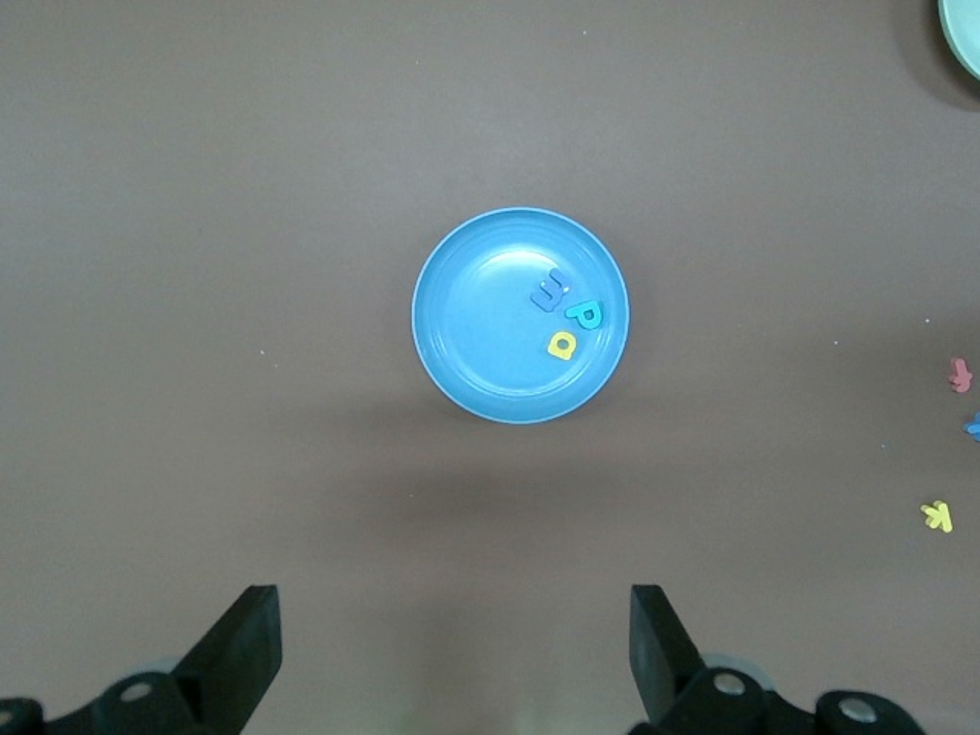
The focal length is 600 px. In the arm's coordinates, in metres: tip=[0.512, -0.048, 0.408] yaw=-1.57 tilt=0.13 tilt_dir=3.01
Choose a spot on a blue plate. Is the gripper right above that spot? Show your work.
Blue plate: pixel (475, 320)
Spot straight below the gripper: (491, 348)
Error right in the image: about -0.014 m
Error up in the image: about 0.026 m
Image right, in the arm's axes = (cos(yaw), sin(yaw)) = (cos(-1.57), sin(-1.57)) = (0.001, -1.000)
Image up, in the arm's axes = (-sin(yaw), cos(yaw)) = (1.000, 0.001)
Move = error right * image right + error up * image up = -0.014 * (0.001, -1.000) + 0.026 * (1.000, 0.001) = (0.026, 0.014) m
Goal = tip + move = (0.512, -0.048) + (0.026, 0.014) = (0.538, -0.034) m
Length of the move = sqrt(0.026^2 + 0.014^2) = 0.030 m
Lined up (within 0.02 m)? 0.030 >= 0.02, so no
